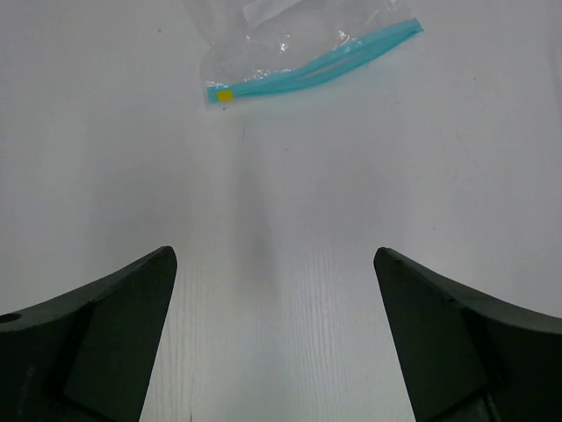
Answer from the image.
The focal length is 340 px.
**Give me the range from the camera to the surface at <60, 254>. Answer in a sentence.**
It's roughly 317 millimetres from the lens.

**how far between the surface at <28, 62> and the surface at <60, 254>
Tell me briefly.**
Somewhere around 196 millimetres.

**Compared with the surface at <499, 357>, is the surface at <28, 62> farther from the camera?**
yes

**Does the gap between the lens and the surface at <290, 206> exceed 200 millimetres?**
yes

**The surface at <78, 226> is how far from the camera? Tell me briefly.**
Somewhere near 321 millimetres.

